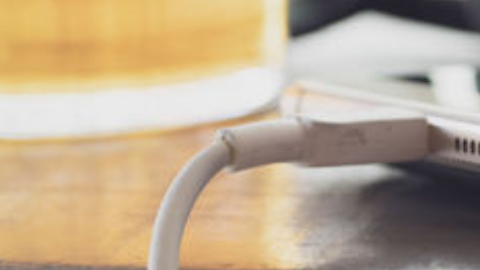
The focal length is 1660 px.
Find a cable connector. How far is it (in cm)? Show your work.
Location: (330, 139)
Edge pixels: (227, 145), (427, 132)
Apparent span = √((427 - 227)² + (145 - 132)²) = 200 px
Real span ≈ 2.7 cm
Distance = focal length · real span / apparent span = 1660 · 2.7 / 200 = 22.4 cm
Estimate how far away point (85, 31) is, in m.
0.261
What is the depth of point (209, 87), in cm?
27.2
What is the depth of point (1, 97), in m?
0.263
